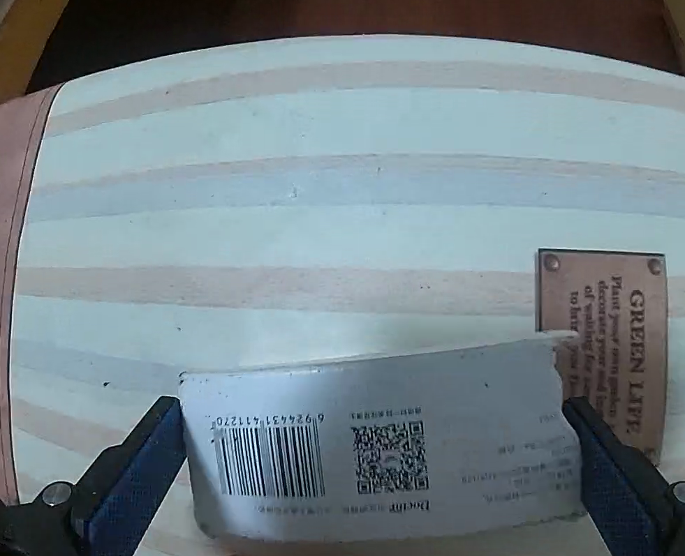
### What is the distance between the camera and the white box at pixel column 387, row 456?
about 0.093 m

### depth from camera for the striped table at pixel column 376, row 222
about 0.138 m

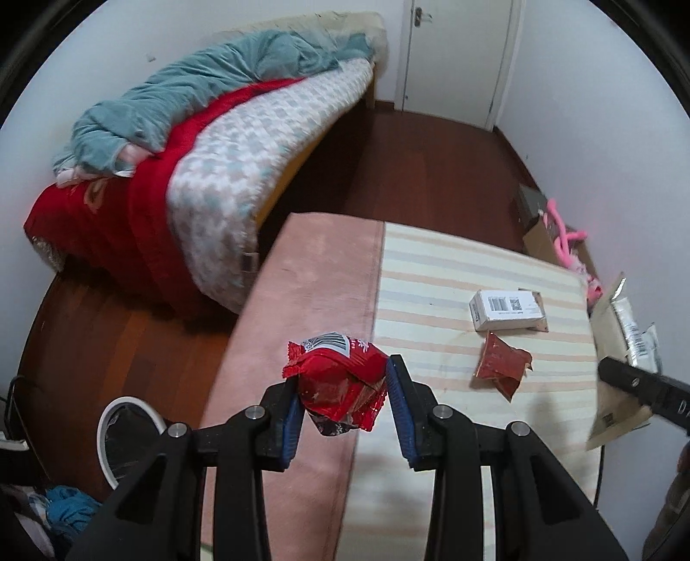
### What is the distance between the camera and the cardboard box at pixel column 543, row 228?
about 0.835 m

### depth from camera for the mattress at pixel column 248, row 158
about 0.460 m

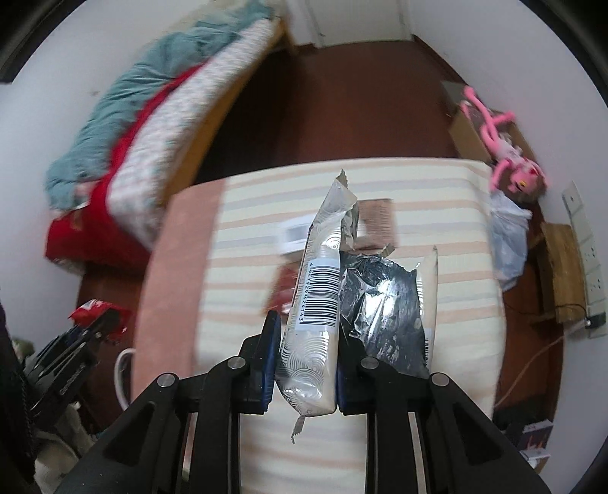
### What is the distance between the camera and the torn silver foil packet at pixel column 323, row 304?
about 0.097 m

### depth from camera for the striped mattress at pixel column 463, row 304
about 0.221 m

